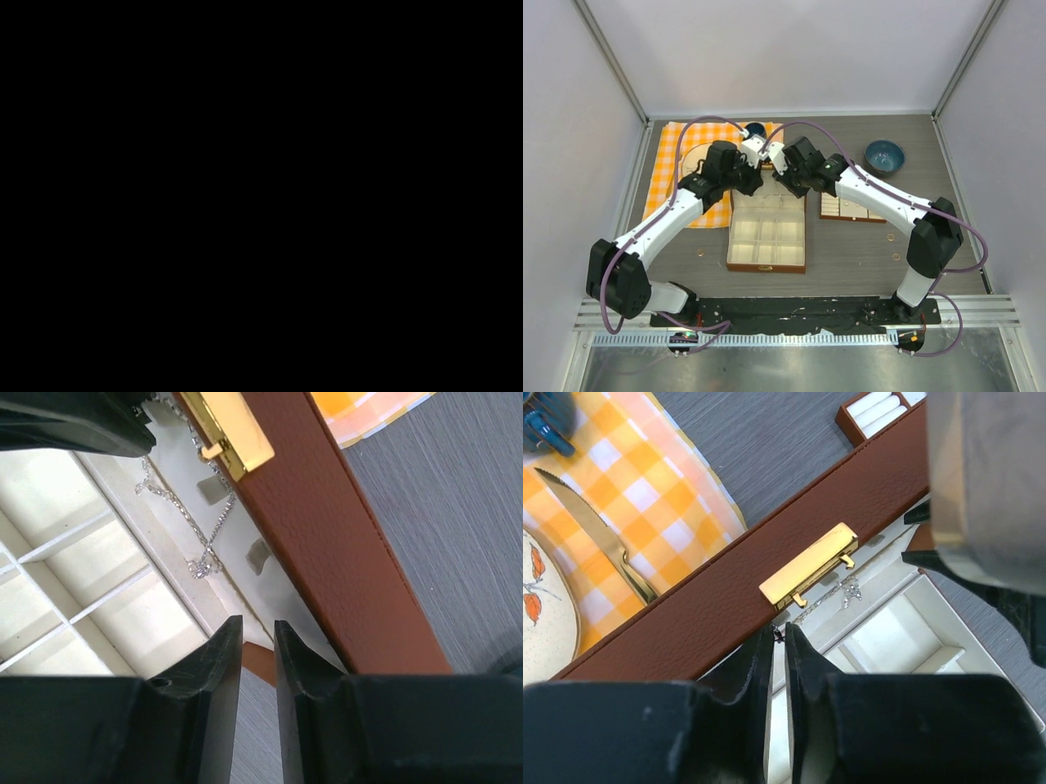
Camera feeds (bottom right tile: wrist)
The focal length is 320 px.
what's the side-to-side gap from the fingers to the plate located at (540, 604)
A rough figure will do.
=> 215 millimetres to the left
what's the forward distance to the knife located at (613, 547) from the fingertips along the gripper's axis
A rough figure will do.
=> 143 millimetres
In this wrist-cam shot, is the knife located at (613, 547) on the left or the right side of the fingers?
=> Left
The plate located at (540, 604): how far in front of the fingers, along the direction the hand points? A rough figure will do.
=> 91 millimetres
